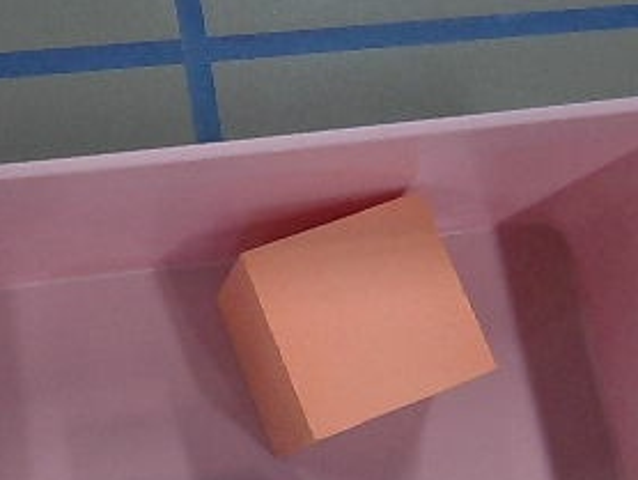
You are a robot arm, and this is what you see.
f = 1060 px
How far is the surface at (421,320) from me, looking through this camera?
[A] 0.332 meters
[B] 0.474 meters
=> [A]
how about the surface at (104,191), is it farther than 0.71 meters from the camera
[A] No
[B] Yes
=> [A]
What distance is the surface at (134,279) from the camera at?
[A] 0.591 meters
[B] 1.469 meters
[C] 0.375 meters
[D] 0.932 meters
=> [C]
Quick one: depth of the surface at (198,210)?
[A] 0.329 meters
[B] 0.702 meters
=> [A]
Depth of the surface at (292,315) from the viewer?
[A] 0.161 meters
[B] 0.228 meters
[C] 0.325 meters
=> [C]
From the camera's point of view, is the surface at (24,448) more than 0.2 meters away?
[A] No
[B] Yes
=> [B]
What's the distance from my viewpoint to the surface at (506,125)?
[A] 0.788 meters
[B] 0.494 meters
[C] 1.257 meters
[D] 0.310 meters
=> [D]
what is distance between the surface at (421,320) and the surface at (24,448)
[A] 0.140 meters
[B] 0.081 meters
=> [A]
